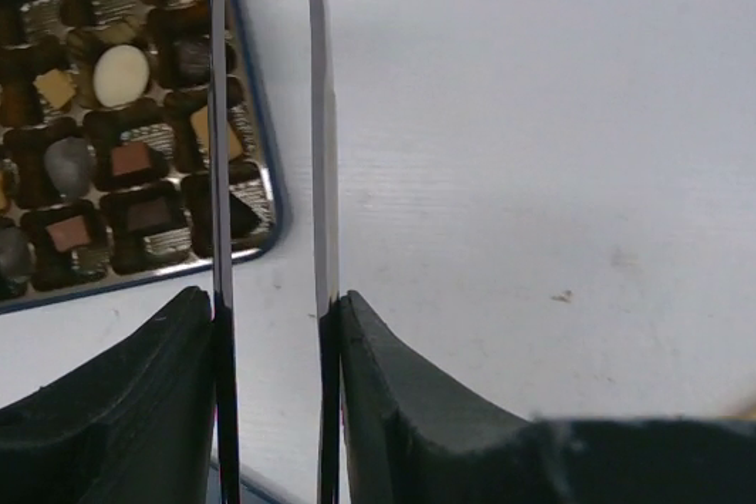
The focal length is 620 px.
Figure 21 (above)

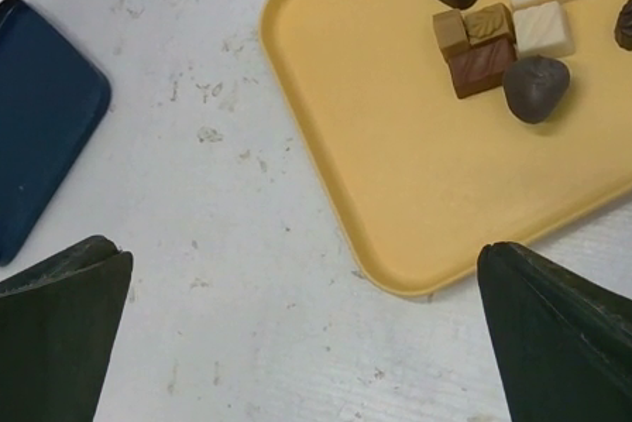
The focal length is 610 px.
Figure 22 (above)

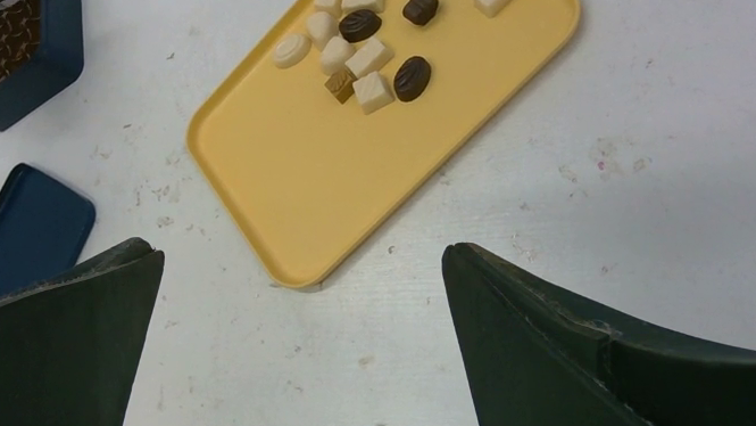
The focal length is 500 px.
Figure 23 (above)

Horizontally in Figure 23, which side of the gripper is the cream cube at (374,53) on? Right
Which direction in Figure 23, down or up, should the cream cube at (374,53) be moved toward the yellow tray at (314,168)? Down
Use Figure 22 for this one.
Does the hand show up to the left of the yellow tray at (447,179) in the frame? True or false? True
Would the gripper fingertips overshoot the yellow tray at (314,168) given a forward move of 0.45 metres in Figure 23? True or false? True
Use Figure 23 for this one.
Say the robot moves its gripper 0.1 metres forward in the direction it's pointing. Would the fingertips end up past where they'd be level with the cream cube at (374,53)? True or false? False
